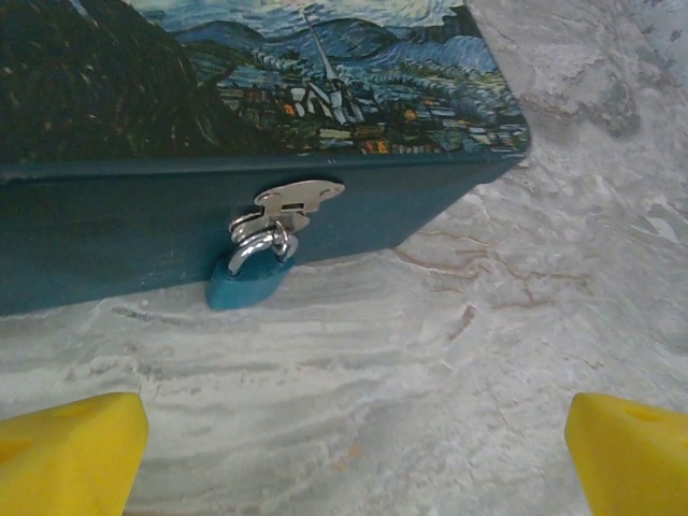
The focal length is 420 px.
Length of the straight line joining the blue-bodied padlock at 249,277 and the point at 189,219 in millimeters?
36
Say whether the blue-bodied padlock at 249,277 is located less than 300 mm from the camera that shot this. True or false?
True.
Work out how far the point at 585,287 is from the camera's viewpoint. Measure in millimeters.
247
